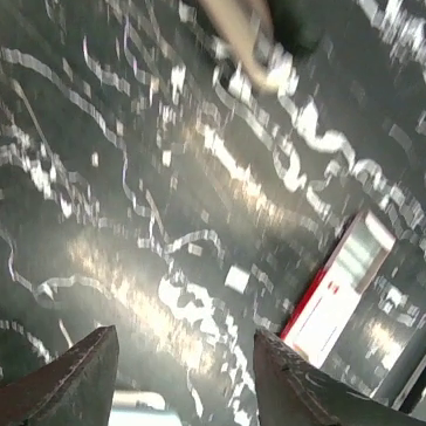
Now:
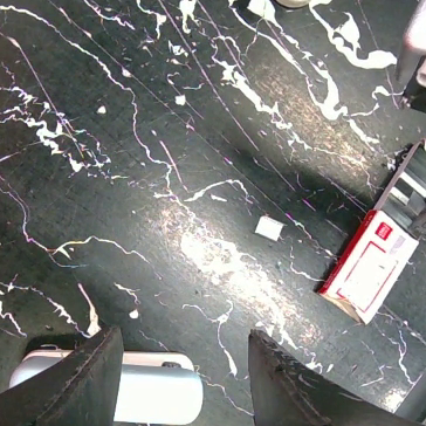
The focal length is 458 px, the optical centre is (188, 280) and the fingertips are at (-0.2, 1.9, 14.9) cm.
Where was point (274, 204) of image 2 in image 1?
[241, 259]
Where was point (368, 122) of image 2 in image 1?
[320, 194]
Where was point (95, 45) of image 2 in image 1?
[93, 100]
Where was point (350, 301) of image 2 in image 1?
[303, 349]
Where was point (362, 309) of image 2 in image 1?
[314, 356]
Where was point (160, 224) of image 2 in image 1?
[141, 269]
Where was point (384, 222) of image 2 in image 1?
[333, 280]
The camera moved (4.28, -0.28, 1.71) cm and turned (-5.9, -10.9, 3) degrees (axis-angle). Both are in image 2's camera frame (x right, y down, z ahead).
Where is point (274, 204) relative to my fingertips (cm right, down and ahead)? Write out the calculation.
Match in image 1: (241, 259)
Lens distortion: small
With the camera's turn undone = (241, 259) rotated by (5.9, 10.9, -3) degrees = (331, 204)
Shift in x = 331 - 274 = 57 px
Pixels from centre = 331 - 188 = 143 px
Depth = (focal length * move right - pixels from centre * move ahead) / shift = (458 * 4.28 - 143 * 1.71) / 57 = (1960.24 - 244.53) / 57 = 1715.71 / 57 = 30.1 cm
Right of the camera = (x - centre x) * depth / focal length = (274 - 188) * 30.1 / 458 = 5.7 cm
Down from the camera = (y - centre y) * depth / focal length = (204 - 280) * 30.1 / 458 = -5.0 cm
Offset = (right, down, depth) - fingertips = (5.7, -5.0, 30.1) - (-0.2, 1.9, 14.9) = (5.9, -6.9, 15.2) cm
Between the fingers? no
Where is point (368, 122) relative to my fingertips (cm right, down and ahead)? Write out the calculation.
Match in image 1: (320, 194)
Lens distortion: small
With the camera's turn undone = (320, 194) rotated by (5.9, 10.9, -3) degrees = (420, 125)
Shift in x = 420 - 368 = 52 px
Pixels from centre = 420 - 188 = 232 px
Depth = (focal length * move right - pixels from centre * move ahead) / shift = (458 * 4.28 - 232 * 1.71) / 52 = (1960.24 - 396.72) / 52 = 1563.52 / 52 = 30.1 cm
Right of the camera ~ 11.8 cm
Down from the camera ~ -10.5 cm
Offset = (right, down, depth) - fingertips = (11.8, -10.5, 30.1) - (-0.2, 1.9, 14.9) = (12.0, -12.4, 15.2) cm
Between the fingers? no
